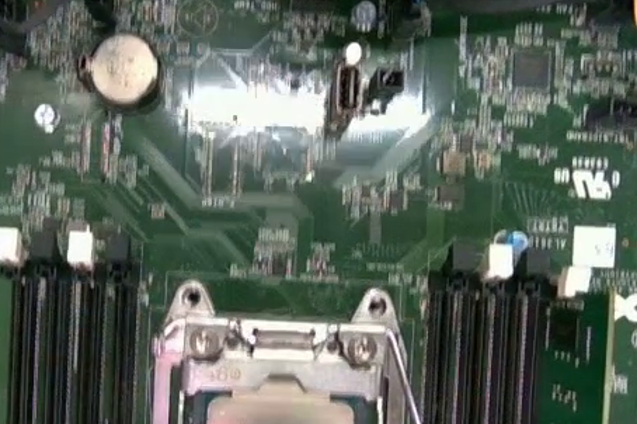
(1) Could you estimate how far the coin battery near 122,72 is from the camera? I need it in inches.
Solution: Roughly 6.4 inches.
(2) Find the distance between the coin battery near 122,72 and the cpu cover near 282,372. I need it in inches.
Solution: Roughly 3.9 inches.
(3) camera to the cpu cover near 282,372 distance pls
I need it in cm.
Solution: Roughly 16.1 centimeters.
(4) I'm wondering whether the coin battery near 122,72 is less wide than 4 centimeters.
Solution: Yes.
